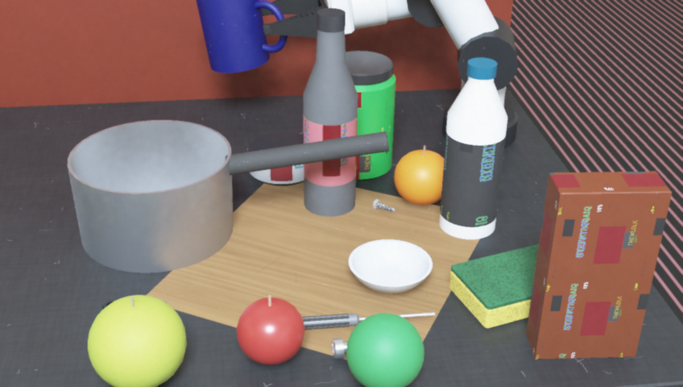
Work out whether the bottle @ (x=473, y=155) or the ball @ (x=385, y=351) is the more distant one. Answer in a sentence.
It would be the bottle.
From where this photo was taken, how far away is the box @ (x=595, y=263), in cm? A rough figure will do. Tell me briefly.
Maybe 76 cm.
Work out how far the pot @ (x=179, y=212) is from the bottle @ (x=473, y=155). Give it in cm. A rough figure will do. Tell me briefly.
Straight line: 31 cm.
Depth of the pot @ (x=179, y=212) from the viewer, in cm? A rough figure will do. Answer in a sentence.
The pot @ (x=179, y=212) sits about 90 cm away.
I want to know how far pixel (x=437, y=147) is from the camera. Give it in cm. A rough figure will do. Answer in a sentence.
The depth is 118 cm.
Which lies at a shorter distance from the camera: pixel (x=543, y=174) or pixel (x=203, y=267)? Answer in a sentence.
Pretty sure it's pixel (x=203, y=267).
